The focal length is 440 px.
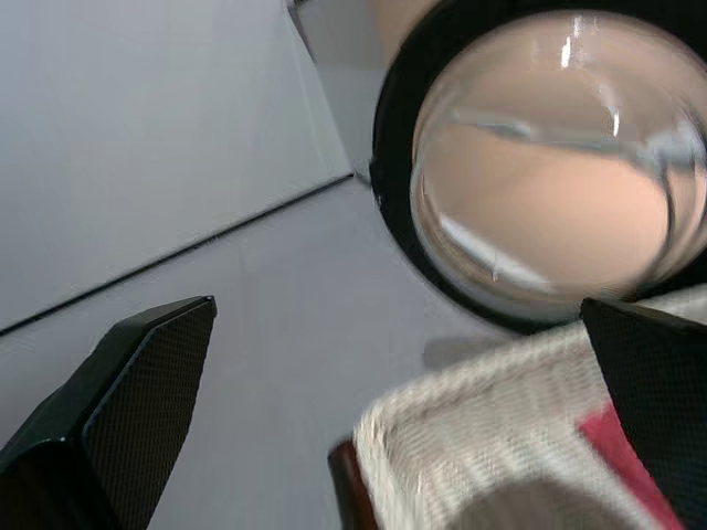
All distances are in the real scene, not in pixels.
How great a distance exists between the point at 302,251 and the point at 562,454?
1.23 metres

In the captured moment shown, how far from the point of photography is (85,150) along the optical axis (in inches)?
63.27

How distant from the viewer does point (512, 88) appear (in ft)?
1.22

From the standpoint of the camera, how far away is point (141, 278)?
69.34 inches

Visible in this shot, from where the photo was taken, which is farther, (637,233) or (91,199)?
(91,199)

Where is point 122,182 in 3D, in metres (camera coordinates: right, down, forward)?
(-0.894, -0.334, 1.690)

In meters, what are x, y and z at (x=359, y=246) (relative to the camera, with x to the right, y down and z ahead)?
(0.030, -0.067, 1.370)

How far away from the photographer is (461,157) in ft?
1.40

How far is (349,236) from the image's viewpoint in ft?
4.76

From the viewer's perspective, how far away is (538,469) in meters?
0.30

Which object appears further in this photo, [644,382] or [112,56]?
[112,56]

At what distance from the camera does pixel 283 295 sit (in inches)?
50.46

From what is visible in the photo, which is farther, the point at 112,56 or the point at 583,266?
the point at 112,56

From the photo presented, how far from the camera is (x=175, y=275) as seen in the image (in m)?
1.68

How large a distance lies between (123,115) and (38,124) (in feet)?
0.94

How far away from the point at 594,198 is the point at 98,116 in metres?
1.71

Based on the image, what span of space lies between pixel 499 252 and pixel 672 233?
0.15 m
